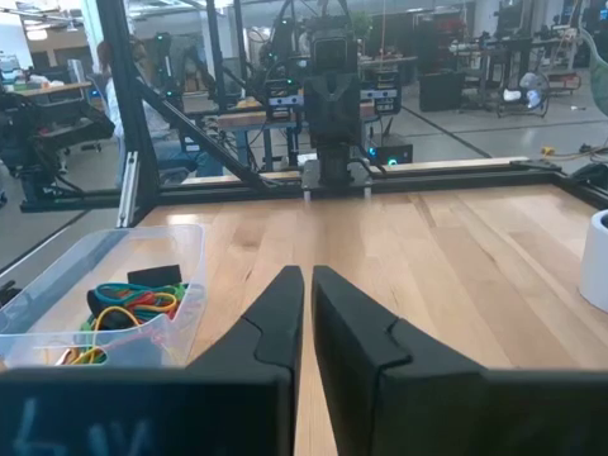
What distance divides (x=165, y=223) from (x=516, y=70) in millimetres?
4161

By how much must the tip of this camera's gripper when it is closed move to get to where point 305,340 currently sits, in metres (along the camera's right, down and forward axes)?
(0.001, 0.085, 0.270)

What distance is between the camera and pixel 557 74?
3.92 m

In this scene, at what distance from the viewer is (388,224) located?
62.8 centimetres

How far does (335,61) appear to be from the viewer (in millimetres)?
572

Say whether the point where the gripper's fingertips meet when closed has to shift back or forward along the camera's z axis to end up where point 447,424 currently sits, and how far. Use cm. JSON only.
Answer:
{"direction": "back", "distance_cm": 6.4}

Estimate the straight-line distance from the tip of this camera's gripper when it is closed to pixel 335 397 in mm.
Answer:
30

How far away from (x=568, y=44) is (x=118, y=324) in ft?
15.21

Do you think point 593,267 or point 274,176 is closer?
point 593,267

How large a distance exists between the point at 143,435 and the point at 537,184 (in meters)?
0.85

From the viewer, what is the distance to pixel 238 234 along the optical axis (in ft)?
2.05

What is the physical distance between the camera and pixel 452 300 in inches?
16.98

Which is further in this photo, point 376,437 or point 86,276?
point 86,276

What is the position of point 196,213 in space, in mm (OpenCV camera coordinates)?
(-194, -26, 730)

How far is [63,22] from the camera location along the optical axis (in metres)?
3.59

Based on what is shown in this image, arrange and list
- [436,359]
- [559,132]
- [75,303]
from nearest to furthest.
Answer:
1. [436,359]
2. [75,303]
3. [559,132]

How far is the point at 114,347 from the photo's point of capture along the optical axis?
27.8 cm

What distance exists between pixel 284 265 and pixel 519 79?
13.809 feet

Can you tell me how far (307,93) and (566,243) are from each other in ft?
1.25

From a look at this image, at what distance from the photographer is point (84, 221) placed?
77.4cm

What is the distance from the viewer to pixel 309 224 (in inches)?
25.45

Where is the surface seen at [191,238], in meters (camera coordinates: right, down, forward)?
(-0.172, 0.016, 0.615)

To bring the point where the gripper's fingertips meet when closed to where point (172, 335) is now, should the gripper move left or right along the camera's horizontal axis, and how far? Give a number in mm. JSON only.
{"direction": "left", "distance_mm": 108}

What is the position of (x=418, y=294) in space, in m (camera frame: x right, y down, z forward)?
(0.118, 0.070, 0.444)

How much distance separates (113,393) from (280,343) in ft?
0.12

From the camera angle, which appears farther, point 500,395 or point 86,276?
point 86,276

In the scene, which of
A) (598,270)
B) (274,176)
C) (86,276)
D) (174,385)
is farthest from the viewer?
(274,176)
